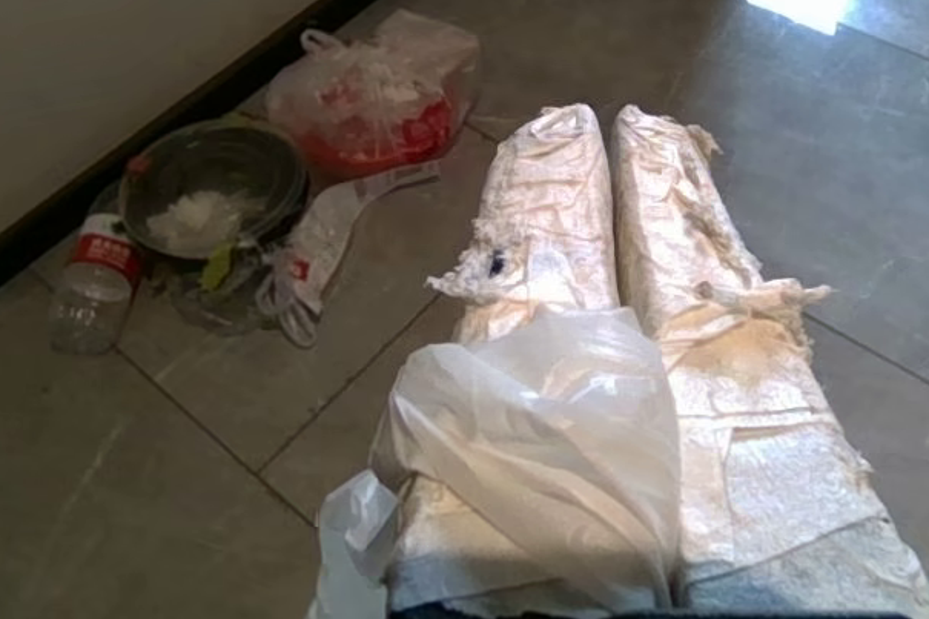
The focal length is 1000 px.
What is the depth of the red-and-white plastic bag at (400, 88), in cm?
103.8
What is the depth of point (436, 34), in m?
1.06
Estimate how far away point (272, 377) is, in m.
0.90
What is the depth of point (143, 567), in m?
0.79
